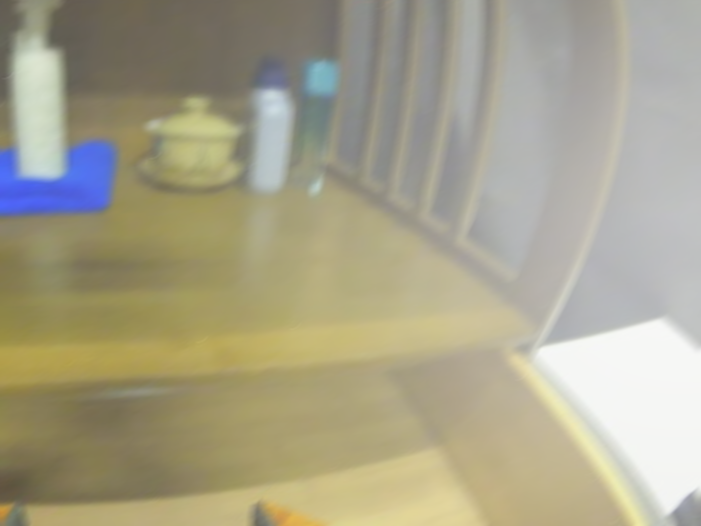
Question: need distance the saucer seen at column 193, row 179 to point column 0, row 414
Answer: 258 millimeters

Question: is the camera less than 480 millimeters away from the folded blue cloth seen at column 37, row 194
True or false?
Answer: True

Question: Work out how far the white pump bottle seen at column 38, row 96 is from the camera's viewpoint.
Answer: 293 millimeters

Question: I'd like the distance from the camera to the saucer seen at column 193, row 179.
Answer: 373 millimeters

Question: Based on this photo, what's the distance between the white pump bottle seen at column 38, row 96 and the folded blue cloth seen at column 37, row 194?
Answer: 96 millimeters

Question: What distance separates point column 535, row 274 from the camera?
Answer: 300 millimeters

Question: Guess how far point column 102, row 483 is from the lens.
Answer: 220 millimeters

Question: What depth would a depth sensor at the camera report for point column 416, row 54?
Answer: 378 millimeters

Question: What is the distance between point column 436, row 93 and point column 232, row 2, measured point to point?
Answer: 245 millimeters

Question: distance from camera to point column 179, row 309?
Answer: 219 millimeters

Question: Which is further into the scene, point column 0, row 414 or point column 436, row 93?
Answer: Point column 436, row 93

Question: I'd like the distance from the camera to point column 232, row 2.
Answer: 429 millimeters

